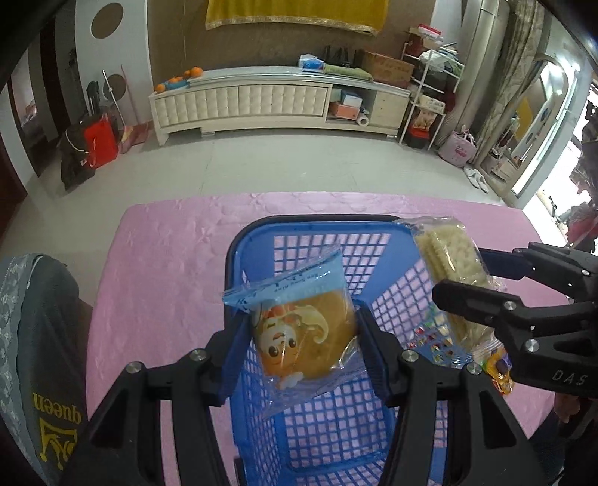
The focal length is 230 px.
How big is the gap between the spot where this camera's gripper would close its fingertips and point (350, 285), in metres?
0.137

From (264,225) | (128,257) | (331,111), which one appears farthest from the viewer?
(331,111)

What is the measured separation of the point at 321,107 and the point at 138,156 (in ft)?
3.985

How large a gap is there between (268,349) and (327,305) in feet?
0.109

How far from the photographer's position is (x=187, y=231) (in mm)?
312

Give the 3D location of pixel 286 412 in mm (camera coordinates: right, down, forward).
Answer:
(-18, 168, 194)

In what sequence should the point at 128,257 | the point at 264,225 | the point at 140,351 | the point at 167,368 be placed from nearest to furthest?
the point at 167,368 → the point at 264,225 → the point at 140,351 → the point at 128,257

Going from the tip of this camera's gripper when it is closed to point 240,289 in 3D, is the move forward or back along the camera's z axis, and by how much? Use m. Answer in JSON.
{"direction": "back", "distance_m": 0.025}

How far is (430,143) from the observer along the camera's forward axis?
1.430 m

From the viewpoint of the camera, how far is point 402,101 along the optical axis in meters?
1.205

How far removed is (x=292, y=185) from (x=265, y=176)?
14.0cm

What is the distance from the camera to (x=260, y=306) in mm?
100

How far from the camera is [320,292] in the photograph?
105mm

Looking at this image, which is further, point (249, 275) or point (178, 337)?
point (178, 337)

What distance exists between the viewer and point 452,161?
1.403 meters

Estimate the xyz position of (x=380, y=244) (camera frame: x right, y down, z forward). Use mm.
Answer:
(73, -6, 208)

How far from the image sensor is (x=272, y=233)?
17.9 cm

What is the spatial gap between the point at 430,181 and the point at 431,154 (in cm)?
43.2

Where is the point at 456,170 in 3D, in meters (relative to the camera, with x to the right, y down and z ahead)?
(1.187, -0.619, 1.410)

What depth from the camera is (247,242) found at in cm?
16.7

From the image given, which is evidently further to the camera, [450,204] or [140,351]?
[450,204]

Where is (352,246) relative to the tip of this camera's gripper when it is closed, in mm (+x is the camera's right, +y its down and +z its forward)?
(45, -38, 77)

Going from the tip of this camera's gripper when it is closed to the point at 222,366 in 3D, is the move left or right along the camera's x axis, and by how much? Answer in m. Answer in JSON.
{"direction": "left", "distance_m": 0.028}

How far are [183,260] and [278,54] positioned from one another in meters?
1.561

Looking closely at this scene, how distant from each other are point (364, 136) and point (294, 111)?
1.729 ft

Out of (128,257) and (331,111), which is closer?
(128,257)

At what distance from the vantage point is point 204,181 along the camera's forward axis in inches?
39.47
